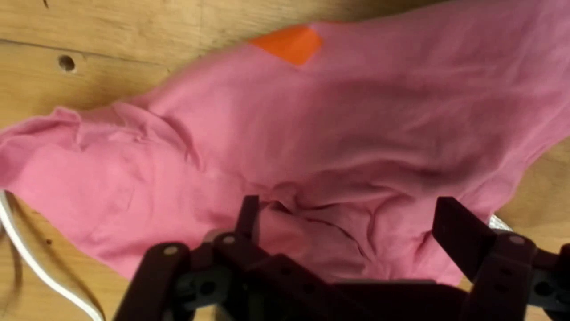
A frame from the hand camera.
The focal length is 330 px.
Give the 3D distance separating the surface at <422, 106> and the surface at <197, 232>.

It's about 0.17 metres.

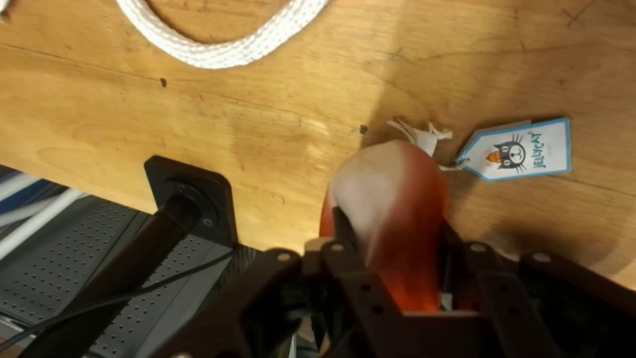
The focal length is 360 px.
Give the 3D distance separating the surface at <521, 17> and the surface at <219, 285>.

It's about 1.08 metres.

